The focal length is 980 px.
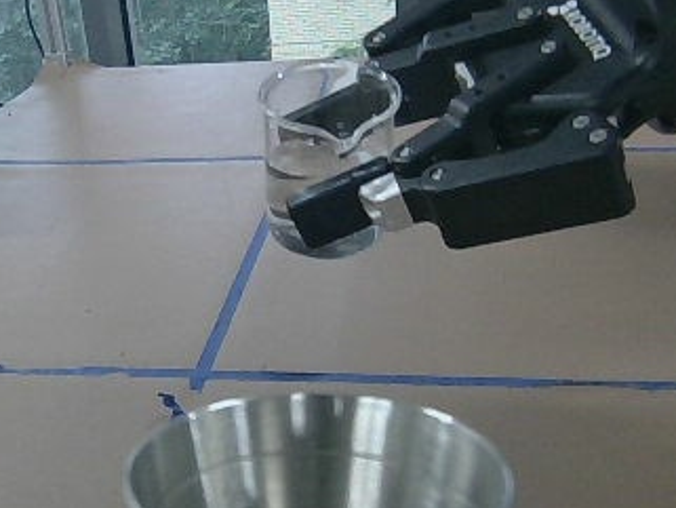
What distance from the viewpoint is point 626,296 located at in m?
0.66

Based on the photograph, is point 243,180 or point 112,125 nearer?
point 243,180

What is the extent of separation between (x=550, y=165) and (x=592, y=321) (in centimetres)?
36.7

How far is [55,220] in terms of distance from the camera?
0.83 m

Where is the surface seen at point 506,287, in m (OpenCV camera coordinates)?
(0.114, 0.023, 0.683)

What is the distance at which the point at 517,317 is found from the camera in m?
0.64

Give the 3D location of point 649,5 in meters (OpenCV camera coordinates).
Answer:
(0.090, -0.072, 0.300)

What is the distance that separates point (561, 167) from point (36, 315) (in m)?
0.48

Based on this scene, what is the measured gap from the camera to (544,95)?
12.07 inches

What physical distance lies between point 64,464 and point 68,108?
744 mm

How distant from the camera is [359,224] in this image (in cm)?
32.7

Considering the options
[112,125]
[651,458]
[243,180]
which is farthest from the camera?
[112,125]

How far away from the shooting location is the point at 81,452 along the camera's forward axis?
1.717ft

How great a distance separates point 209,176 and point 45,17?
50.6 centimetres

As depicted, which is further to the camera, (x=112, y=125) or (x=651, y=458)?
(x=112, y=125)

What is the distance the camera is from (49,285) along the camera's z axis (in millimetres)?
716

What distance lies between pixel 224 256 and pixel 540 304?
9.49 inches

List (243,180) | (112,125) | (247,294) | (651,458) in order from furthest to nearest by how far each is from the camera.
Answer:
1. (112,125)
2. (243,180)
3. (247,294)
4. (651,458)

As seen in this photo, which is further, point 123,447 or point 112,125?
point 112,125

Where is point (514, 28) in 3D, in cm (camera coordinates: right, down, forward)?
(5.7, -7.3, 32.8)

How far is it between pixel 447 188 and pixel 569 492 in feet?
0.79

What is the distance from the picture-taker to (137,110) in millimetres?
1144

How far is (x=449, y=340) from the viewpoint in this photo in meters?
0.62
